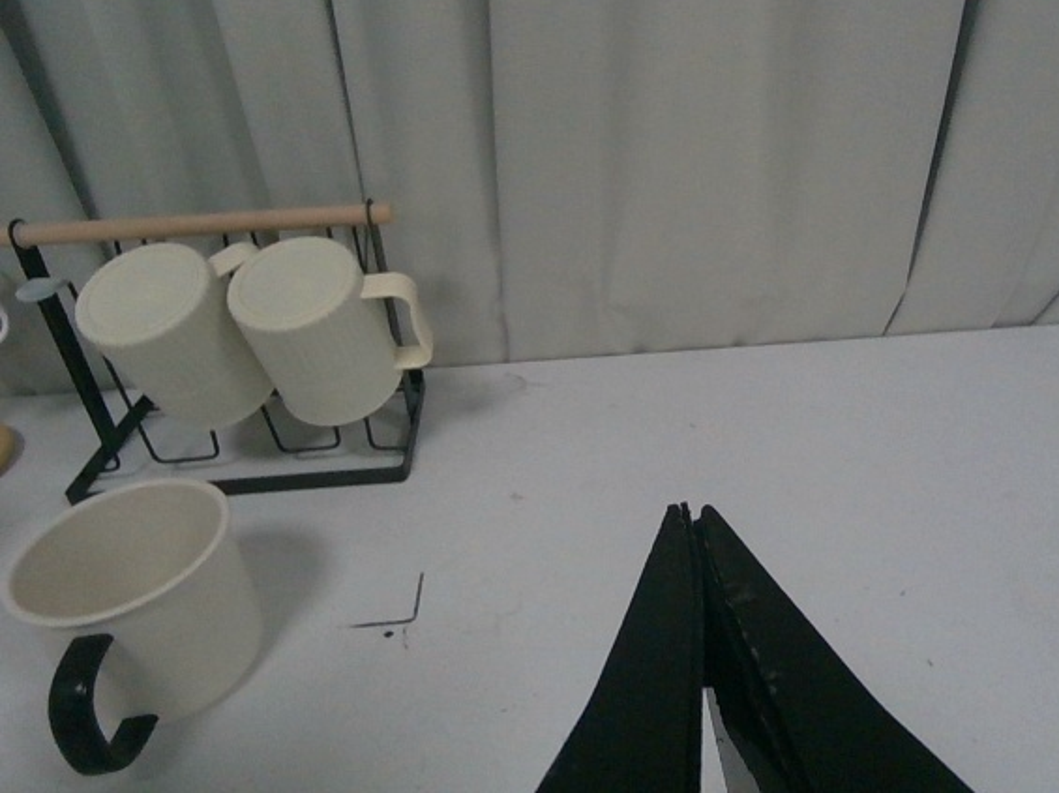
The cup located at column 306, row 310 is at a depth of 418 millimetres.
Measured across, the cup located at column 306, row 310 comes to 97 millimetres.
